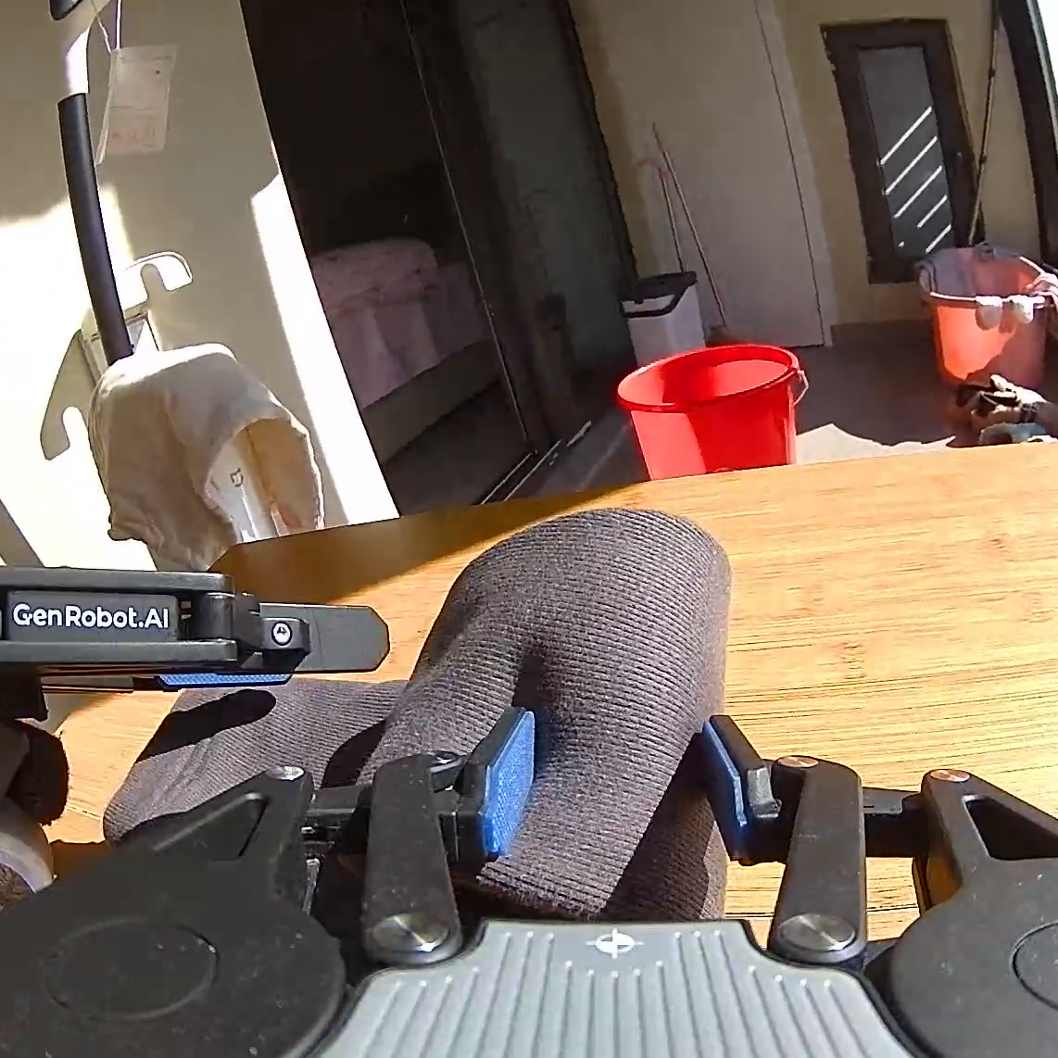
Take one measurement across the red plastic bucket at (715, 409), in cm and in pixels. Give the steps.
Real size ≈ 31.3 cm
Edges: (629, 419), (801, 398)
Size in the image = √((801 − 629)² + (419 − 398)²) = 173 px
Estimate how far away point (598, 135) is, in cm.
212.3
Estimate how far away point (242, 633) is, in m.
0.133
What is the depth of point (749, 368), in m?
1.323
